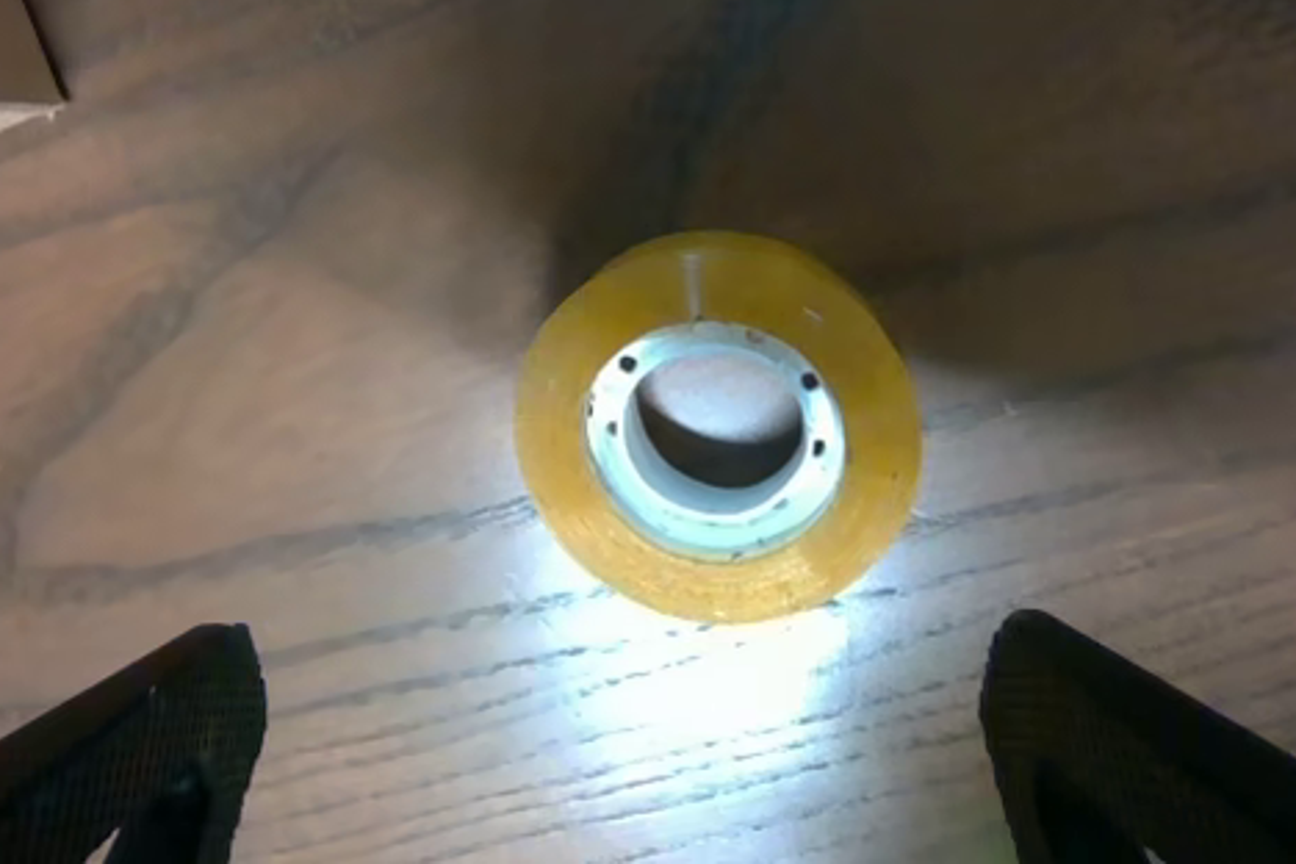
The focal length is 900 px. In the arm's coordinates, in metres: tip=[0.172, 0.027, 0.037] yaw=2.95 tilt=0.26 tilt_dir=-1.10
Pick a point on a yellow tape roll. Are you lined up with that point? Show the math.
Yellow tape roll: pixel (718, 422)
Where the gripper would land: (653, 554)
Error right in the picture ≈ 0.008 m
Error up in the picture ≈ 0.015 m
Picture right, in the arm's axes = (cos(yaw), sin(yaw)) = (cos(2.95), sin(2.95)) = (-0.982, 0.190)
Picture up, in the arm's axes = (-sin(yaw), cos(yaw)) = (-0.190, -0.982)
Move = error right × picture right + error up × picture up = 0.008 × (-0.982, 0.190) + 0.015 × (-0.190, -0.982) = (-0.011, -0.013) m
Target = tip + move = (0.172, 0.027) + (-0.011, -0.013) = (0.161, 0.014) m
Distance to move = √((-0.011)² + (-0.013)²) = 0.017 m
Lined up (within 0.02 m)? 0.017 < 0.02, so yes
